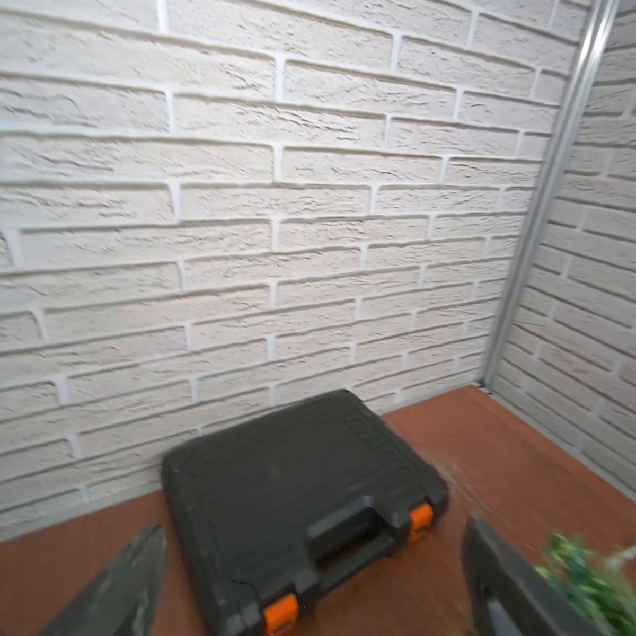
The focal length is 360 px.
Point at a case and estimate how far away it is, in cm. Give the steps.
Location: (300, 484)
Opposite edges: (182, 557), (434, 469)
Span in the image = √((434 − 182)² + (557 − 469)²) = 267 px
Physical span ≈ 37.2 cm
Distance = focal length × physical span ÷ span in the image = 360 × 37.2 ÷ 267 = 50.2 cm
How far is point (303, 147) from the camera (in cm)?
50.4
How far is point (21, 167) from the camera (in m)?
0.37
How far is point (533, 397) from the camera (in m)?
0.85
